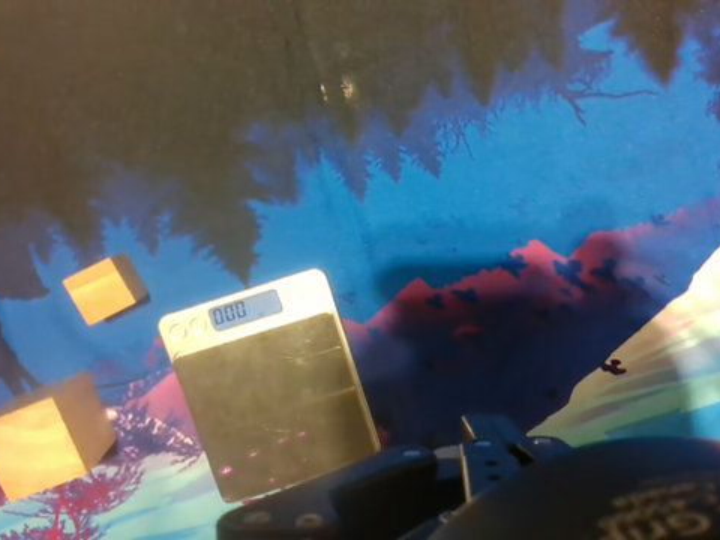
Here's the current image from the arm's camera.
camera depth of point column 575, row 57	40.2 centimeters
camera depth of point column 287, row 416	42.1 centimeters
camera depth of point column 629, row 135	41.0 centimeters
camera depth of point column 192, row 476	43.7 centimeters
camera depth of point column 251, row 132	40.5 centimeters
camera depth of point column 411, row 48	39.9 centimeters
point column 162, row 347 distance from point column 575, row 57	30.5 centimeters
